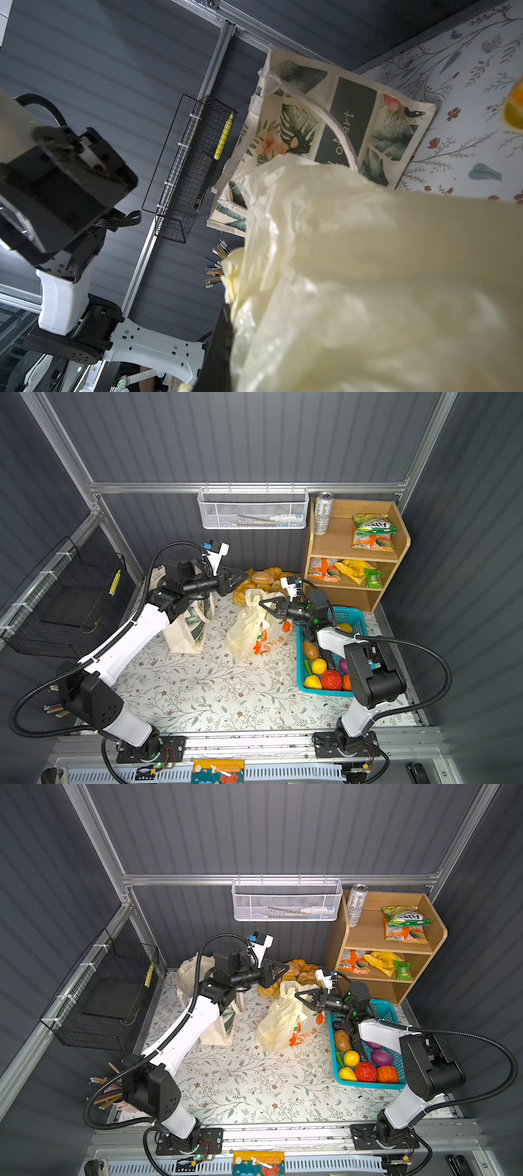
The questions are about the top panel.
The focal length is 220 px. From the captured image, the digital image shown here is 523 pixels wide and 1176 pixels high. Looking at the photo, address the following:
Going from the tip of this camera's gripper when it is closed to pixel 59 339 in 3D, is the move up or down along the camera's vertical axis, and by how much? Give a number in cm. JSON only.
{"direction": "down", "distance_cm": 18.5}

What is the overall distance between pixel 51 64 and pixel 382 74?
0.870 meters

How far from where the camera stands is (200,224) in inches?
29.11

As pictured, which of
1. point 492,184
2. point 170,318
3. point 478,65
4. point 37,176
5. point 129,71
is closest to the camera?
point 37,176

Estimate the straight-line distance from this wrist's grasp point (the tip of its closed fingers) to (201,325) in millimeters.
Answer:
853

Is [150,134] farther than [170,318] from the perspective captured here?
No

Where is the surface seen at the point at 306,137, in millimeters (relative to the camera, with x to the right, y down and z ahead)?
(62, -81, 329)

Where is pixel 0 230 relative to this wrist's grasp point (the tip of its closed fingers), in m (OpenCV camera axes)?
(-0.189, -0.023, 0.052)

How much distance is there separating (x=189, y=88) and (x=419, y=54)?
55.8 cm

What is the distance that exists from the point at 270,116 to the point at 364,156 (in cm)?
15.2

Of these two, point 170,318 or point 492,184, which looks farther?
point 170,318

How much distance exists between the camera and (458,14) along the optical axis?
402mm

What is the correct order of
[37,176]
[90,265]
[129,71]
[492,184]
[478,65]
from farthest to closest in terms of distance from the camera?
[129,71], [478,65], [90,265], [492,184], [37,176]

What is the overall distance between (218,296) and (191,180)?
16.23 inches

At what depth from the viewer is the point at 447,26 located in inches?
16.05

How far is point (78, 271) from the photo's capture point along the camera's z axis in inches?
10.25

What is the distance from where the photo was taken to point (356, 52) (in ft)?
1.999

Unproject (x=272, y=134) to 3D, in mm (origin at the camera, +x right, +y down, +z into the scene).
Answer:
(13, -78, 299)

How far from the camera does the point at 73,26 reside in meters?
0.552

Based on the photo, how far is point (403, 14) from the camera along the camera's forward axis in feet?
1.490

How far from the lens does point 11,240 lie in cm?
15.0

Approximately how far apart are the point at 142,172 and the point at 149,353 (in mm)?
468

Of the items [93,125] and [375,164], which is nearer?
[375,164]

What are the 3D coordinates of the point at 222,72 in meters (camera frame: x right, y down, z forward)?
(-0.124, -0.357, 0.661)

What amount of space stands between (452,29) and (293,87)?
11.65 inches

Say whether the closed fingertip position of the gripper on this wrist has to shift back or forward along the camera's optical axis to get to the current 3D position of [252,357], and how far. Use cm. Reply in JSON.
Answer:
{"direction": "back", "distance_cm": 2.6}

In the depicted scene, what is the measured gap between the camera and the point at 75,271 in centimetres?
25.5
